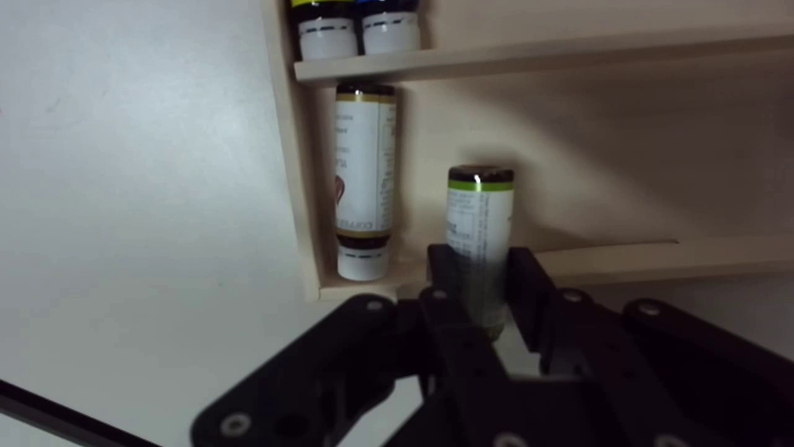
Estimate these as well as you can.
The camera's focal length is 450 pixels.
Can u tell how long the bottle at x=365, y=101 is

About 3.1 in

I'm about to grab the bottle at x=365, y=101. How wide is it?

About 0.9 in

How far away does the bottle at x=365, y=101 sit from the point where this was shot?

About 6.9 in

